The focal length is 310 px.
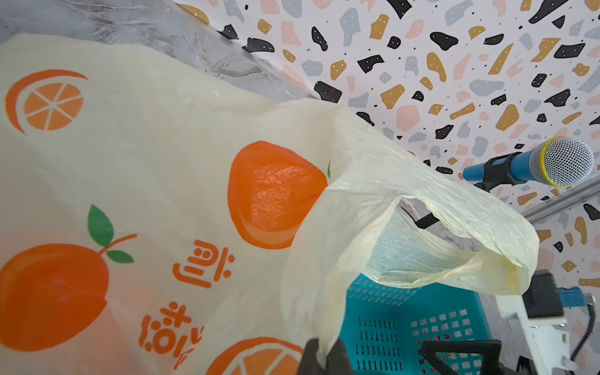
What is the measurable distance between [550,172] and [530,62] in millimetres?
319

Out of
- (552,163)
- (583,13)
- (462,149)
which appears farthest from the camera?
(462,149)

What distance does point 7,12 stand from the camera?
1.113 feet

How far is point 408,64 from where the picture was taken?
543mm

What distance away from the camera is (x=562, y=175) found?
30.1cm

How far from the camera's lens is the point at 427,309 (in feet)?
1.314

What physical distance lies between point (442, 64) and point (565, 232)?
0.562 metres

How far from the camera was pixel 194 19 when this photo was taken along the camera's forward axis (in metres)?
0.498

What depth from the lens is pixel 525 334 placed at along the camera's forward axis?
0.224 meters

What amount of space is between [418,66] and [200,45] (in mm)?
370

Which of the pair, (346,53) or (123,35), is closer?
(123,35)

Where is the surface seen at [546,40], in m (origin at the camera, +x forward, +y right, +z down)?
(0.483, 0.420, -0.233)

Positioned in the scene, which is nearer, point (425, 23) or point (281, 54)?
point (425, 23)

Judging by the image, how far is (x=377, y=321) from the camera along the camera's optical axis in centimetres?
40.0

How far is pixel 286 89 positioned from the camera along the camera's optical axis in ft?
1.770

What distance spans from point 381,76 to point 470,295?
38.1 centimetres

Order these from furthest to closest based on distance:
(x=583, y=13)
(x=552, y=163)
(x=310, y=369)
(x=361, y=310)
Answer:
(x=583, y=13), (x=361, y=310), (x=552, y=163), (x=310, y=369)

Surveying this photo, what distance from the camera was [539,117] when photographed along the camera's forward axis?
591 millimetres

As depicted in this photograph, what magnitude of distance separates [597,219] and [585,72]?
37.6 cm

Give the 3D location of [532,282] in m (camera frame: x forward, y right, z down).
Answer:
(0.227, 0.184, 0.070)

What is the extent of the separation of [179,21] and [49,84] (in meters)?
0.337

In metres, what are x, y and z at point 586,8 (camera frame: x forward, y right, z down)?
(0.439, 0.450, -0.263)

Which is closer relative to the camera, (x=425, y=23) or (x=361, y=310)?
(x=361, y=310)
